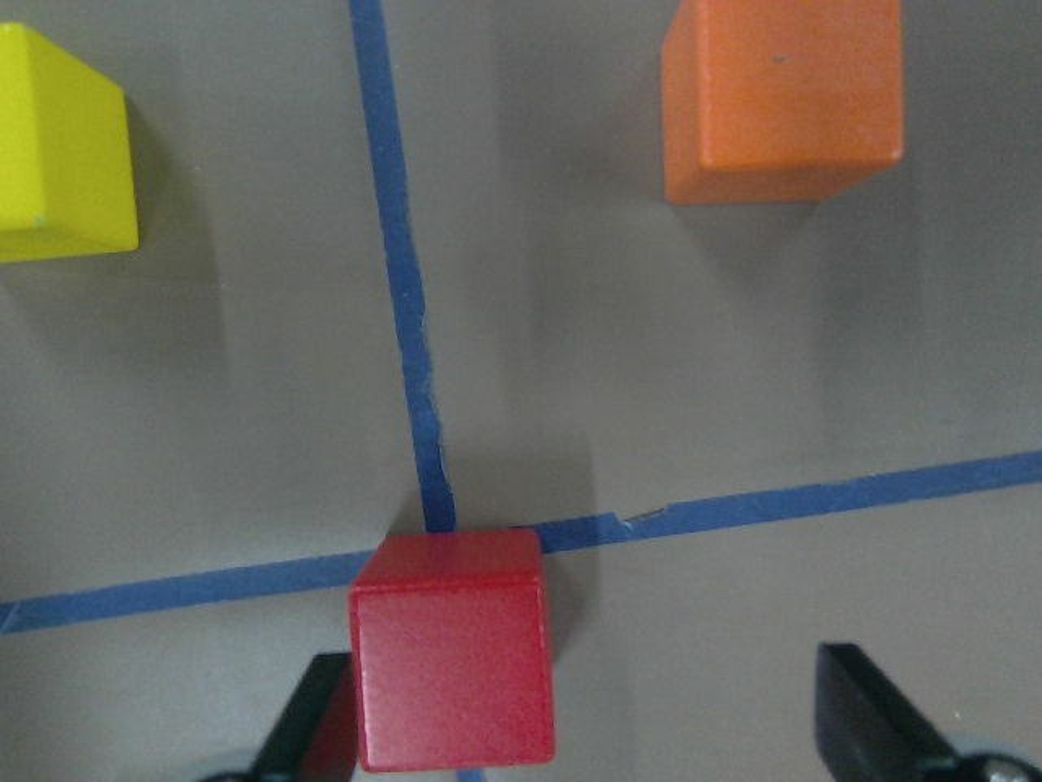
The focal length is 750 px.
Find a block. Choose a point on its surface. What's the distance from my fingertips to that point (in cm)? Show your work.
Where the fingertips would meet: at (581, 669), depth ≈ 16.0 cm
Block: at (783, 93), depth ≈ 18.1 cm
Forward = object depth - fingertip depth = 18.1 - 16.0 = 2.1 cm
Right of the fingertips ≈ 5.0 cm
Down from the fingertips ≈ -13.0 cm
Straight-line distance = sqrt(forward^2 + right^2 + down^2) = sqrt(2.1^2 + 5.0^2 + (-13.0)^2) = 14.1 cm
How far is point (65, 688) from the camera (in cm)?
23.6
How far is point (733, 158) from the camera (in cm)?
18.3
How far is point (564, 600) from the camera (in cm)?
23.6
